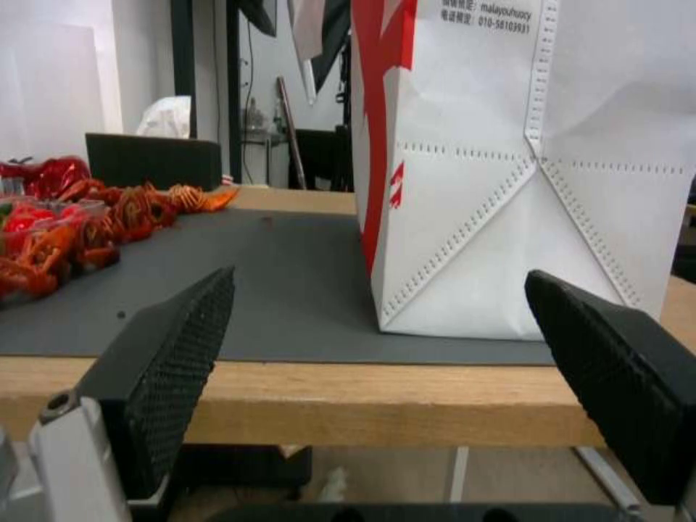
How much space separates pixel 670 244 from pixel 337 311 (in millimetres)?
237

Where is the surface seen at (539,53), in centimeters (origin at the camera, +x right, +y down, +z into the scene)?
(11.9, -9.6, 21.8)

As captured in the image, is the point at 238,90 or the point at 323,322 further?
the point at 238,90

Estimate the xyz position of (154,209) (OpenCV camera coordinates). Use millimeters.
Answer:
(-251, -47, 449)

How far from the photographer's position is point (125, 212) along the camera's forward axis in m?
0.40

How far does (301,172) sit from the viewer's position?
2577mm

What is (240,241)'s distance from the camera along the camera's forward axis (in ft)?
1.37

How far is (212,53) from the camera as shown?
1.17m

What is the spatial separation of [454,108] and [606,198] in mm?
116

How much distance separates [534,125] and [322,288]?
182 millimetres

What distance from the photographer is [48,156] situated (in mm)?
755

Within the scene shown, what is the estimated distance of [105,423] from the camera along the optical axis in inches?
2.68

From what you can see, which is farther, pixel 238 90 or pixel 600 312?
pixel 238 90

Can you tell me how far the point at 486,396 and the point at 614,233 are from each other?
0.449 feet

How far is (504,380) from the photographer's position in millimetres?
202

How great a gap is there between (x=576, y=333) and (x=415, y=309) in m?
0.14

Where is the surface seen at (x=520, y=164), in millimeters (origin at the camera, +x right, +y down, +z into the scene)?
(113, -46, 229)

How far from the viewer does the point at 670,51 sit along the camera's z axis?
0.21 meters

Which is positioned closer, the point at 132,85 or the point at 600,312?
the point at 600,312

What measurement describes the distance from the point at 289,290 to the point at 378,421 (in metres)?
0.14

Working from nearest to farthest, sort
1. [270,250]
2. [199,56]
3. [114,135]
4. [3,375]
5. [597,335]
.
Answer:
[597,335] < [3,375] < [270,250] < [114,135] < [199,56]

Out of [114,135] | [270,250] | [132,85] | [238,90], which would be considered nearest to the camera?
[270,250]

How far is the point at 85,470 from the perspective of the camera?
2.37 inches
